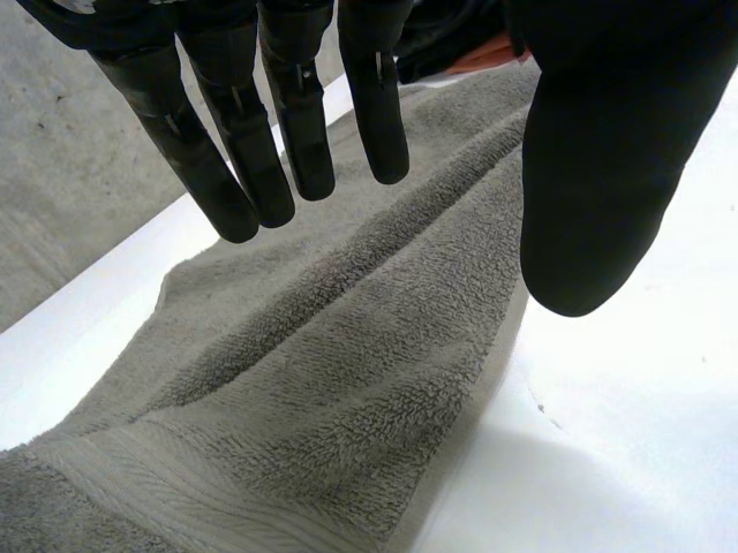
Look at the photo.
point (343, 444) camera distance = 16.6 cm
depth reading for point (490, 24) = 50.8 cm
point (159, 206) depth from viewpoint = 57.4 cm
